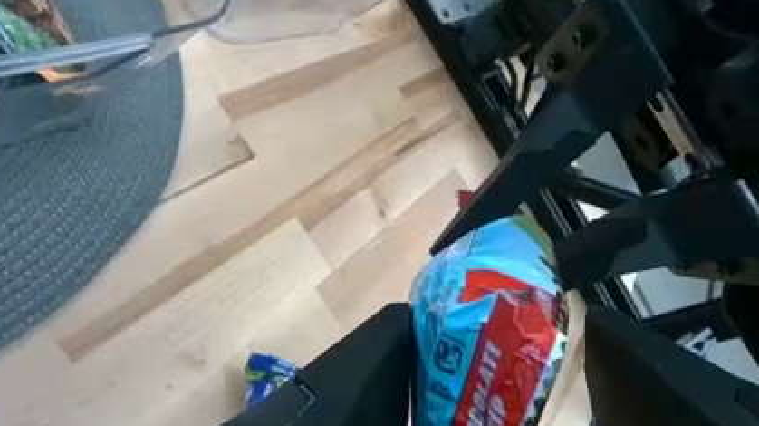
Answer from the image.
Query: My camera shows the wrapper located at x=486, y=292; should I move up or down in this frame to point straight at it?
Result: up
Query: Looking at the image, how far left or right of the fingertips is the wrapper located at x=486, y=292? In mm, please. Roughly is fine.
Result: 4 millimeters to the left
